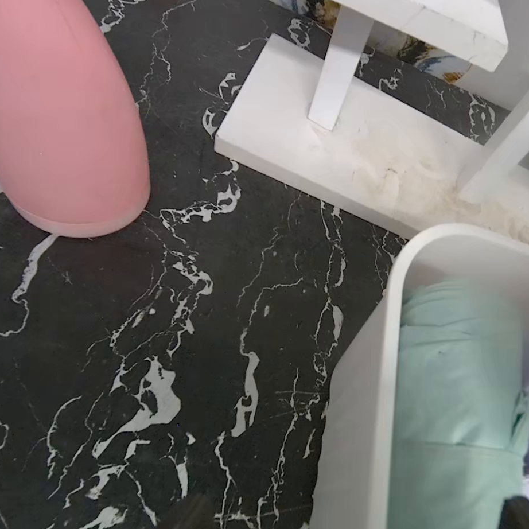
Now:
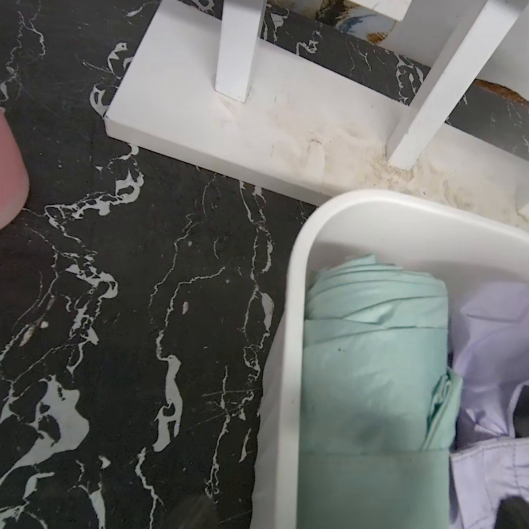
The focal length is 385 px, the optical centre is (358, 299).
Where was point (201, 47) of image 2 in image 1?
[299, 80]
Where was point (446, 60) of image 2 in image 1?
[527, 106]
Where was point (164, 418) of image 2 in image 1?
[242, 408]
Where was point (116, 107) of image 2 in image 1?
[224, 128]
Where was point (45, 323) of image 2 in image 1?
[153, 310]
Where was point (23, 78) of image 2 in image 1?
[152, 100]
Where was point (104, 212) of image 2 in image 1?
[206, 218]
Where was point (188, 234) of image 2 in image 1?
[274, 245]
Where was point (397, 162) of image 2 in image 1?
[466, 196]
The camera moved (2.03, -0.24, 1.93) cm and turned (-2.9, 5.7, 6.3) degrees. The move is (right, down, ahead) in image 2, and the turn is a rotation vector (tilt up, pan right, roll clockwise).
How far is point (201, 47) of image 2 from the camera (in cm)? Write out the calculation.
Match in image 1: (299, 80)
Lens distortion: small, but non-square pixels can throw off triangulation
Depth ≈ 32.5 cm
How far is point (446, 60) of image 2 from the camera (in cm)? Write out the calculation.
Match in image 1: (527, 106)
Lens distortion: small, but non-square pixels can throw off triangulation
Depth ≈ 28.5 cm
